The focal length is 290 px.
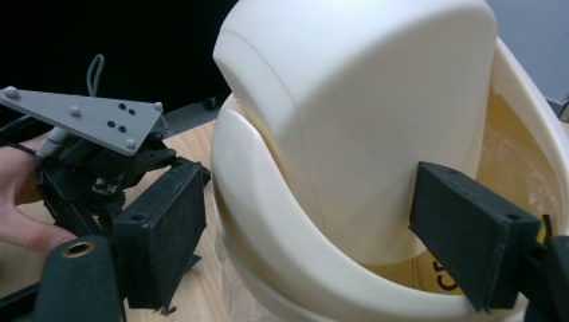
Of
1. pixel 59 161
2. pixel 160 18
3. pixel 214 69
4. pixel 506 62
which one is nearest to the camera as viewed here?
pixel 506 62

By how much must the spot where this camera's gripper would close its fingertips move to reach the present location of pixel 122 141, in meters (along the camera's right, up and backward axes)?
(-0.116, 0.019, -0.080)

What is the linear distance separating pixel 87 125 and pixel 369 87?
7.02 inches

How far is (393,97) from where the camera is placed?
3.27 inches

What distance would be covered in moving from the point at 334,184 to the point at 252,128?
0.025 meters

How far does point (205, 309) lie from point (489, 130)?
0.709ft

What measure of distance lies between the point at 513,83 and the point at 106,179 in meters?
0.248

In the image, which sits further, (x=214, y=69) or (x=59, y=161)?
(x=214, y=69)

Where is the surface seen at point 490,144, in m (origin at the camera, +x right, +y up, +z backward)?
(0.081, 0.006, -0.114)

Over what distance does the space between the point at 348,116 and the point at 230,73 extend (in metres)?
0.035

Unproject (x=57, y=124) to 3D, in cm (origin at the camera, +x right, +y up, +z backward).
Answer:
(-13.3, 2.1, -17.0)

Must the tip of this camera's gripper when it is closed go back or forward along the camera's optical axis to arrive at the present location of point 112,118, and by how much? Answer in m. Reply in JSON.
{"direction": "forward", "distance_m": 0.084}

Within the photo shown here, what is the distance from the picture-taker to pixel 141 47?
3.649ft

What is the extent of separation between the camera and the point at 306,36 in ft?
0.245

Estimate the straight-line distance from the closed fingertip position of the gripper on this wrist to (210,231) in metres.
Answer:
0.188

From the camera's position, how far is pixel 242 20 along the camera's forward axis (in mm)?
85

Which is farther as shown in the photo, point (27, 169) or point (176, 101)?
point (176, 101)

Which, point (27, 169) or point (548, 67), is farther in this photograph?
point (548, 67)

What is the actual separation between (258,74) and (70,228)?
0.669 ft

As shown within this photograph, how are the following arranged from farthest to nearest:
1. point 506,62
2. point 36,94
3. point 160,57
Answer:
point 160,57, point 36,94, point 506,62

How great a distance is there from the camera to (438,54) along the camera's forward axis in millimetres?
71

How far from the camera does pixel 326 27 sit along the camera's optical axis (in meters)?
0.074

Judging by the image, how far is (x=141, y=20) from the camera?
1059mm

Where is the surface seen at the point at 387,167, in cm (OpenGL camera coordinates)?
(2.8, -0.2, -8.0)

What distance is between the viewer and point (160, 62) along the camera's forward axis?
117.9 cm

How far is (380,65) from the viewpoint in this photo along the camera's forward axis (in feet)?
0.250

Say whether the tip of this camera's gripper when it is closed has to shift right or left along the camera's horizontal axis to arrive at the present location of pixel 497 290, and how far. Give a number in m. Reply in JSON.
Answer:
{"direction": "right", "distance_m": 0.040}
